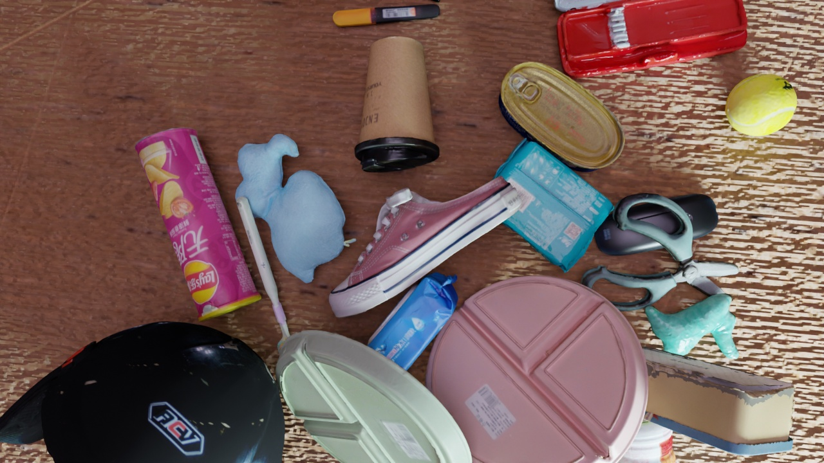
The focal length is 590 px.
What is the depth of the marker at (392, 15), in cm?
68.4
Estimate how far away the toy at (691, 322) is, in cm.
64.7
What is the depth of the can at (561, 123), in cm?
65.0
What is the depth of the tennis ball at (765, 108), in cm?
62.7
